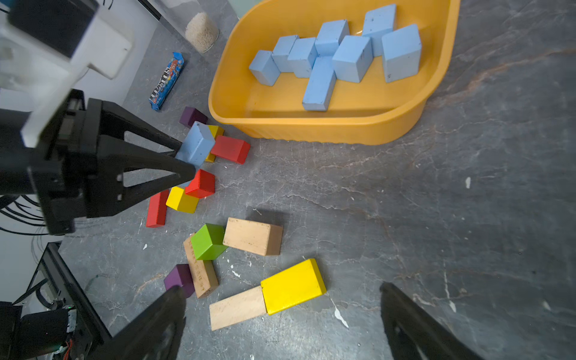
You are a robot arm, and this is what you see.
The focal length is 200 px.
1. Quick one: depth of the yellow oblong block at (293,286)? (in meters) Return JSON.
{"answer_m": 0.192}
2. What's the camera depth reading for the point at (329,313)? (in meters) Return JSON.
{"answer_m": 0.185}
3. Kindly provide the distance between the plain-wood block at (252,236) and the yellow oblong block at (293,286). (in meters) Return JSON.
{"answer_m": 0.061}
4. From where the camera stands, is the plain-wood block at (252,236) or the point at (150,109) closer? Return JSON.
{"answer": "plain-wood block at (252,236)"}
5. How far into the scene is the yellow tray at (326,130), counting from the camera? (in meters) Return JSON.
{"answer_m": 0.180}
6. Is the point at (215,250) more remote from the camera than the point at (68,285)? Return JSON.
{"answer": false}
7. Can you tell how far the point at (103,208) is from the camera? (in meters) Return JSON.
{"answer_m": 0.163}
8. closer to camera: the point at (411,139) or the point at (184,203)? Return JSON.
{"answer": "point at (411,139)"}
